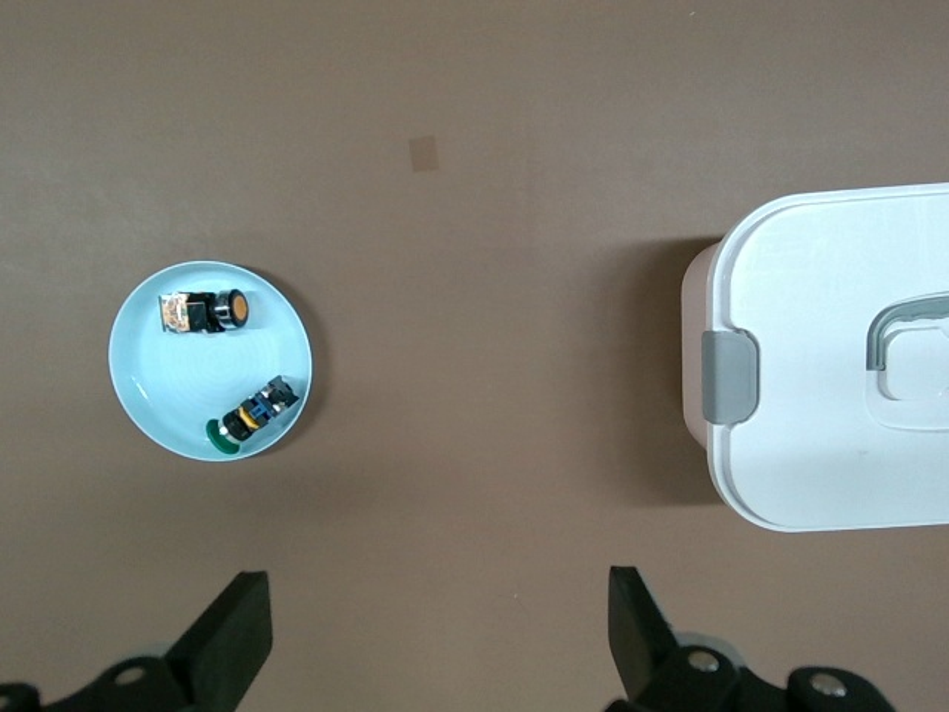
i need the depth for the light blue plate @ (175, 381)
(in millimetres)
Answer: 540 mm
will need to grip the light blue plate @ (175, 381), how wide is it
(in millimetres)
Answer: 184 mm
